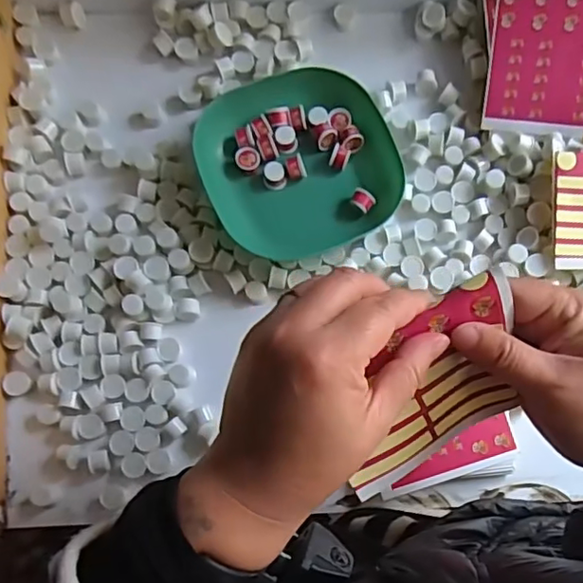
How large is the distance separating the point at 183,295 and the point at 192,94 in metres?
0.158

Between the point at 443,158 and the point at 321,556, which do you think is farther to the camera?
the point at 443,158

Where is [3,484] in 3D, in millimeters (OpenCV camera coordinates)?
(-199, 138, 420)

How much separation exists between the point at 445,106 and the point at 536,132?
7.4cm

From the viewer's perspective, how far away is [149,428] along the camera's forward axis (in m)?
0.418

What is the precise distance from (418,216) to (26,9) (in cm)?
34.0

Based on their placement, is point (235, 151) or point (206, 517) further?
point (235, 151)

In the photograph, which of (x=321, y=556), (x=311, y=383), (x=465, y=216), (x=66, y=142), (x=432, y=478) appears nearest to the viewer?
(x=311, y=383)

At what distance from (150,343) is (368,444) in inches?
9.36

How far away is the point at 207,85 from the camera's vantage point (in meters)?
0.492

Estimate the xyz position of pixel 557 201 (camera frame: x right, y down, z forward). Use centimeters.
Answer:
(19.2, -6.4, 40.8)

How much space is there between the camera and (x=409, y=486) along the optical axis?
15.06 inches

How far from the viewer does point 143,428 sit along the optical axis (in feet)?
1.369

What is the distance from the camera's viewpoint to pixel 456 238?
0.444 meters

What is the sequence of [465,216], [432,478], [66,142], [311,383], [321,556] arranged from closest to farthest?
1. [311,383]
2. [321,556]
3. [432,478]
4. [465,216]
5. [66,142]

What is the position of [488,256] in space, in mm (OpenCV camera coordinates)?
(152, -26, 435)

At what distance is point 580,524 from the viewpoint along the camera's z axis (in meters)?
0.261

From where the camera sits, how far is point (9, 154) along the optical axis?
48.2 cm

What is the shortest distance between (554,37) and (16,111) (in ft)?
1.318

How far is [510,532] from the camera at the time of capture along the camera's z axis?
0.346m

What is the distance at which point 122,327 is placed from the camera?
17.42 inches

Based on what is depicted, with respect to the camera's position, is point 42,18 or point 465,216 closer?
point 465,216

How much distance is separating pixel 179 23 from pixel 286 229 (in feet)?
0.611
